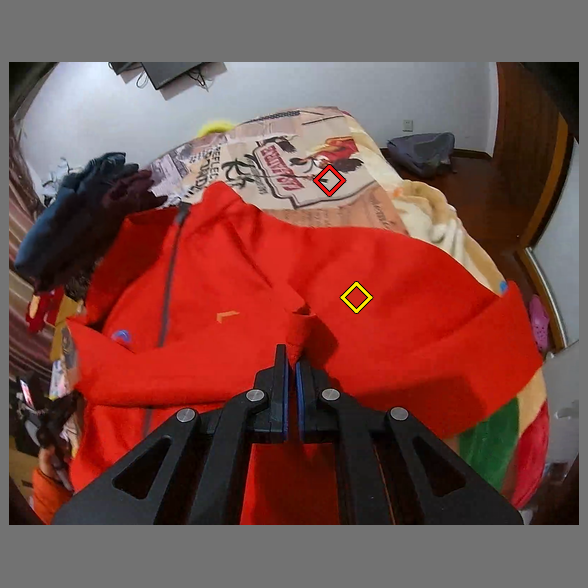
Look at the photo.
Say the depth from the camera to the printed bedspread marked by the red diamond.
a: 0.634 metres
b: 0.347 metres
b

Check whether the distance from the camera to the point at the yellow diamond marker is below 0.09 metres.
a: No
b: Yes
a

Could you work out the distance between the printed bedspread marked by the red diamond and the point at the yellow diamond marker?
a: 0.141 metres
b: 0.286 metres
b

